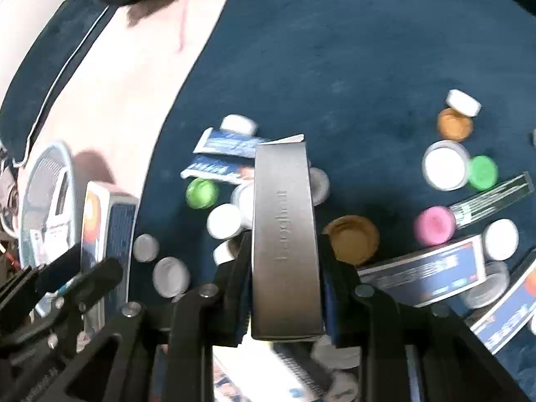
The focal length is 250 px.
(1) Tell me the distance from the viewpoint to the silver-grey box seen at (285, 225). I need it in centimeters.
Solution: Approximately 10.3 cm
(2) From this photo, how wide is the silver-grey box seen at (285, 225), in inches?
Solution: Approximately 1.0 in
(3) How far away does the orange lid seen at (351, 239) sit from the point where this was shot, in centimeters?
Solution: Approximately 17.3 cm
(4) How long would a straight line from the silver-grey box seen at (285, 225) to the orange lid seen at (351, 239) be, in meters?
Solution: Approximately 0.088 m
